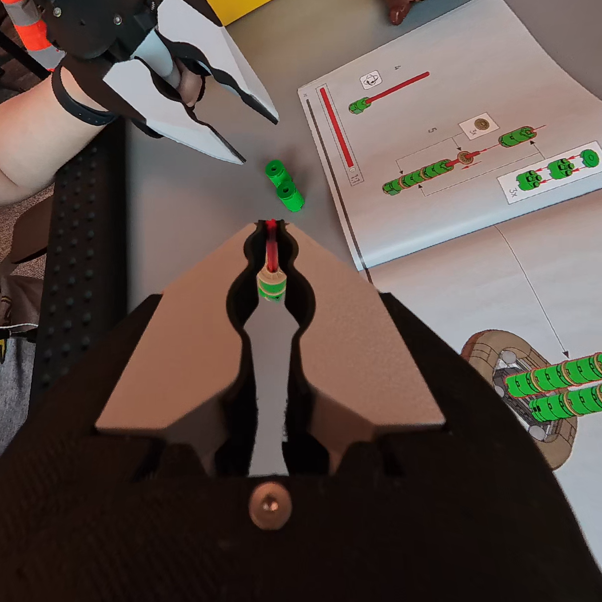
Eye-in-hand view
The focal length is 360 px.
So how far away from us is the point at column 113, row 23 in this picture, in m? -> about 0.191 metres
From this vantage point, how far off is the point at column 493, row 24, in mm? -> about 268 millimetres
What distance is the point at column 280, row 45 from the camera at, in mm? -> about 340 millimetres
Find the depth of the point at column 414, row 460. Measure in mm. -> about 65 millimetres
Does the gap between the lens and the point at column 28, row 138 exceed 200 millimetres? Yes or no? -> yes
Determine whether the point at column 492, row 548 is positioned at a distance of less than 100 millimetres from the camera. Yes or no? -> yes
